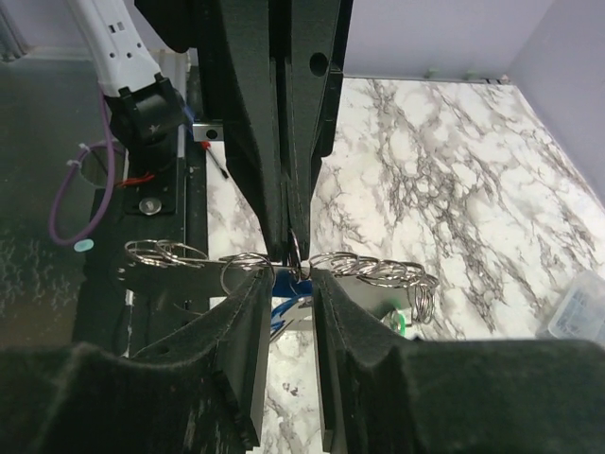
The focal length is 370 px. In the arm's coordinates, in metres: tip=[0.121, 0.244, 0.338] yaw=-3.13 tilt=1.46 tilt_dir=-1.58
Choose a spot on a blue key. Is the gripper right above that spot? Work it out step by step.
Blue key: at (291, 289)
Spot straight below the gripper: (287, 289)
Gap right in the image ≈ 0.002 m
Gap up in the image ≈ 0.002 m
Image right, in the arm's axes = (cos(yaw), sin(yaw)) = (cos(-3.13), sin(-3.13)) = (-1.000, -0.012)
Image up, in the arm's axes = (-sin(yaw), cos(yaw)) = (0.012, -1.000)
Move = gap right × image right + gap up × image up = 0.002 × (-1.000, -0.012) + 0.002 × (0.012, -1.000) = (-0.002, -0.002) m
Target = tip + move = (0.121, 0.244) + (-0.002, -0.002) = (0.119, 0.242) m
Length of the move = √((-0.002)² + (-0.002)²) = 0.003 m
Lined up (within 0.02 m)? 0.003 < 0.02, so yes
